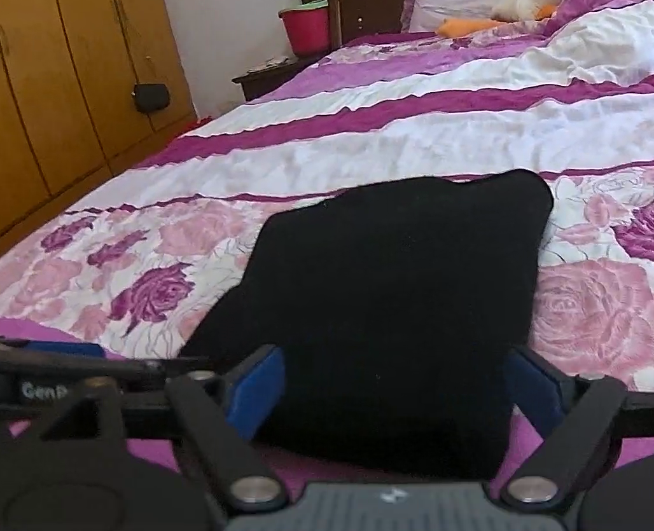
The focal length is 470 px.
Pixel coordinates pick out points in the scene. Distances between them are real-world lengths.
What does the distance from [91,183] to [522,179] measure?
2258mm

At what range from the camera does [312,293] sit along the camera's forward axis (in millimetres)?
267

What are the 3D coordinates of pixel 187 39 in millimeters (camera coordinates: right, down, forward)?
(-896, -1352, 2576)

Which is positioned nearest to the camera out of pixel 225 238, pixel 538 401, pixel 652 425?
pixel 652 425

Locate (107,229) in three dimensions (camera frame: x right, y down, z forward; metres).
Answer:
(-0.323, -0.048, 0.639)

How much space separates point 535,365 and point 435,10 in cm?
202.8

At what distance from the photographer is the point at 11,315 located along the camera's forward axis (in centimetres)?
47.7

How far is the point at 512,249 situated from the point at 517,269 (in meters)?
0.02

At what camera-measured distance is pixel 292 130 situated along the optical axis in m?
0.85

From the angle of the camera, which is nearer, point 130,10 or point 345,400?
point 345,400

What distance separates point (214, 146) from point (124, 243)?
0.42 metres

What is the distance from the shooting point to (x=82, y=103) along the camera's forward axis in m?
2.04

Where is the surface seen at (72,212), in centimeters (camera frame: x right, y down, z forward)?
(-48.9, -9.2, 80.7)

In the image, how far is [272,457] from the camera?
0.768ft

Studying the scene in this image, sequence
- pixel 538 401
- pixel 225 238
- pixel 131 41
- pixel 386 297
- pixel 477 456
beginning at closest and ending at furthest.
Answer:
pixel 538 401 → pixel 477 456 → pixel 386 297 → pixel 225 238 → pixel 131 41

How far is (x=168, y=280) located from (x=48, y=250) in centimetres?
36.0

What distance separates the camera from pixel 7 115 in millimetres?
1660

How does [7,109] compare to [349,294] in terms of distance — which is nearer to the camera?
[349,294]

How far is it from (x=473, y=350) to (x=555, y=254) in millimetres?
148

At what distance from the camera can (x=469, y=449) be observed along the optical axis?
176 millimetres

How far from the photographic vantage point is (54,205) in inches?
76.06

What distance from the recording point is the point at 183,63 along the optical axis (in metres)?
2.67
